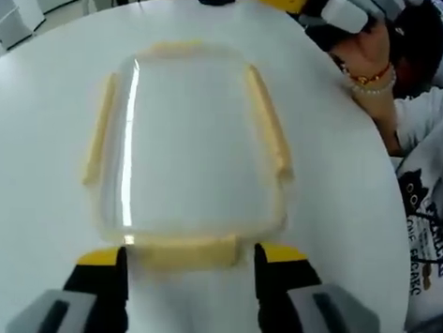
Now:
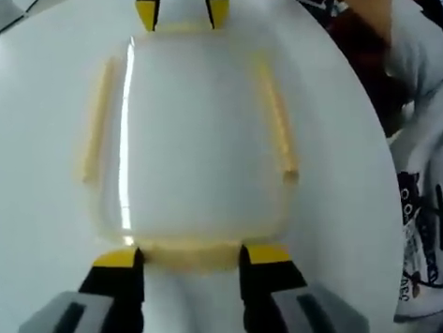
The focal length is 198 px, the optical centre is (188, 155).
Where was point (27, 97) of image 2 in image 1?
[36, 107]
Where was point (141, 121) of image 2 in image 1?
[142, 128]
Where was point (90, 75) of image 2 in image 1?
[95, 88]
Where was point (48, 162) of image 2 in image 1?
[53, 165]
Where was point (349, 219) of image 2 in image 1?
[348, 217]
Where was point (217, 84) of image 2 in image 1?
[212, 94]
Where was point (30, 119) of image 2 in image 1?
[38, 127]
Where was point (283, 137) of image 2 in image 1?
[275, 139]
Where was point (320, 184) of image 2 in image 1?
[315, 182]
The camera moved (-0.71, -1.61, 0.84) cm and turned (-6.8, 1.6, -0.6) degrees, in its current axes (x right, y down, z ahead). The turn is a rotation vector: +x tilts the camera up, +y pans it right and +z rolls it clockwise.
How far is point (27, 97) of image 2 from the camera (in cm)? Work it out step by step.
Same point in image 1: (36, 107)
Lens distortion: too large to triangulate
Depth by eye ≈ 16.8 cm
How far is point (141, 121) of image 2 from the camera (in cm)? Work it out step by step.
Same point in image 1: (142, 128)
Lens distortion: small
Corrected for the turn = (142, 128) rotated by (6.8, -1.6, 0.6) degrees = (135, 103)
Shift in y = 103 − 121 = -18 px
Pixels from centre = 103 − 155 = -52 px
Depth = (focal length × move down − pixels from centre × move ahead) / shift = (198 × (-1.61) − (-52) × 0.84) / (-18) = (-318.78 − (-43.68)) / (-18) = -275.1 / (-18) = 15.3 cm
